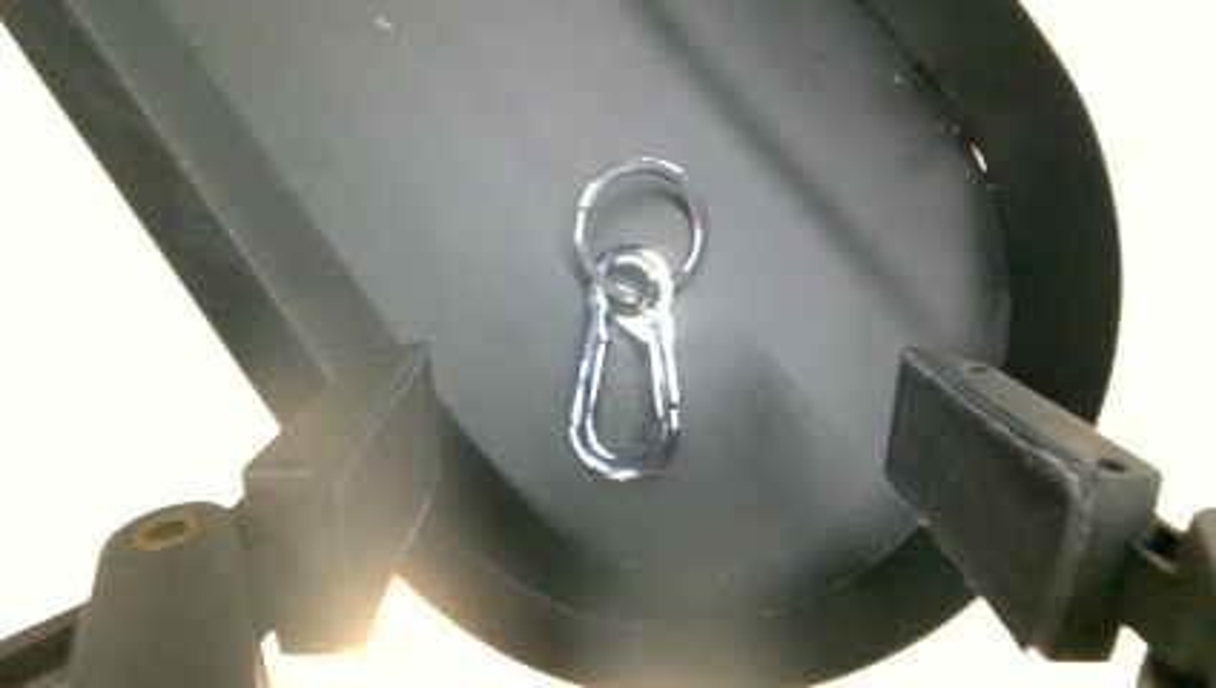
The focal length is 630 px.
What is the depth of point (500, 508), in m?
0.137
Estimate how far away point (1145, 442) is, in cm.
14.4
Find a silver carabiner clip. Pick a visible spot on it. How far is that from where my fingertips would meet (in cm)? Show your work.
Where the fingertips would meet: at (656, 379), depth: about 11.2 cm
Silver carabiner clip: at (632, 308), depth: about 14.0 cm
Forward = object depth - fingertip depth = 14.0 - 11.2 = 2.8 cm
Right of the fingertips: about -0.3 cm
Down from the fingertips: about -1.4 cm
Total distance = sqrt(forward^2 + right^2 + down^2) = sqrt(2.8^2 + (-0.3)^2 + (-1.4)^2) = 3.1 cm
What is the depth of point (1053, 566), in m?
0.066
